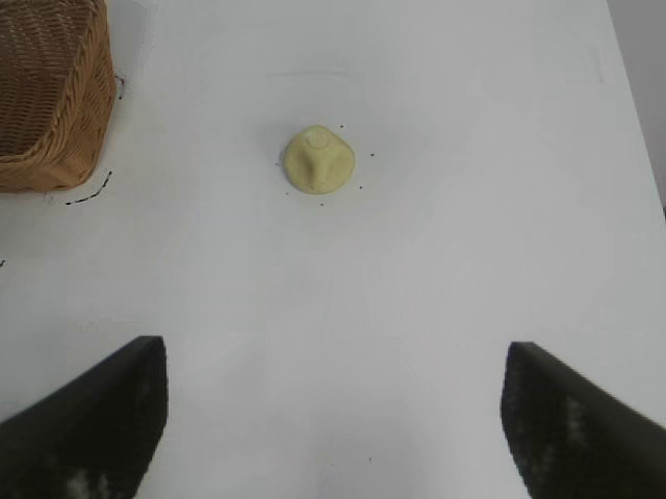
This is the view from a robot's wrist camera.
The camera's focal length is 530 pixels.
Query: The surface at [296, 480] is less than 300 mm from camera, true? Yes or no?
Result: No.
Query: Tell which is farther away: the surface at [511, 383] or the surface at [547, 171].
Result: The surface at [547, 171].
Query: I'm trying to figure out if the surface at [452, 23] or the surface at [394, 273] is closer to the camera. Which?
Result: The surface at [394, 273].
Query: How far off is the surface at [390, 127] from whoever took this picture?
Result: ~492 mm.
